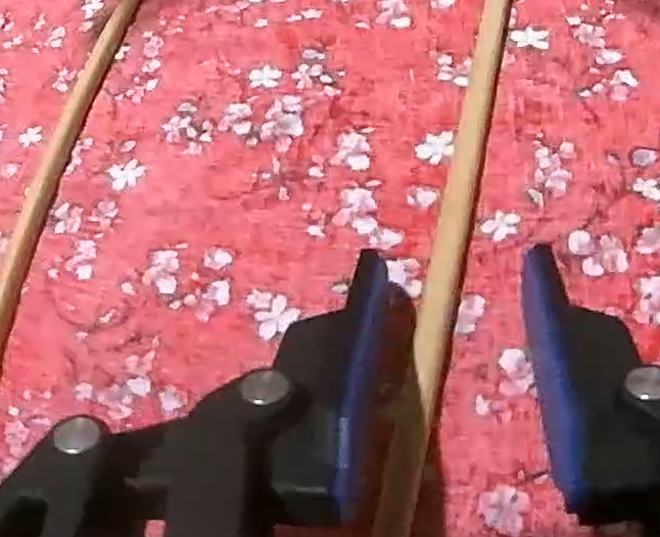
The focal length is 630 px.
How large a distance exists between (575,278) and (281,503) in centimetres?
8.1

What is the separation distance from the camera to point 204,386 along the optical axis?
0.142m

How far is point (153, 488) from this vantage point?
79 millimetres

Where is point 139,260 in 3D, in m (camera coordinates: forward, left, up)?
(0.163, 0.051, 0.000)

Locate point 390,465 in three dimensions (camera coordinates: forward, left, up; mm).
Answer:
(121, -10, -40)

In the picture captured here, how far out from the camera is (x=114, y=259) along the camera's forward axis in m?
0.166

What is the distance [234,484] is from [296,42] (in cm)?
14.3

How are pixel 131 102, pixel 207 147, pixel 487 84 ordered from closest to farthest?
pixel 487 84, pixel 207 147, pixel 131 102

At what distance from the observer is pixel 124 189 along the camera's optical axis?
176mm

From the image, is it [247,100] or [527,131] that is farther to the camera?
[247,100]

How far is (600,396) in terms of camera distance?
3.10 inches

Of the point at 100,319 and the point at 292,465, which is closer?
the point at 292,465

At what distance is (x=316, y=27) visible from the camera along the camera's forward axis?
18.2 cm

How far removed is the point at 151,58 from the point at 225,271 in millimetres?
92

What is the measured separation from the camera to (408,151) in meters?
0.153

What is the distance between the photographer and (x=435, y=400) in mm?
124

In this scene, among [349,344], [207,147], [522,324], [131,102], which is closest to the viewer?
[349,344]

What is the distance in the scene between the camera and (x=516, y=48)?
15.8 cm

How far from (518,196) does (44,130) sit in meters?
0.161

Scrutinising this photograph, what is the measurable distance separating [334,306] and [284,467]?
0.066 meters

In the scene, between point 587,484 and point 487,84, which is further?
point 487,84

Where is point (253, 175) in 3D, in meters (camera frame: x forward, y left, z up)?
(0.164, 0.020, 0.024)
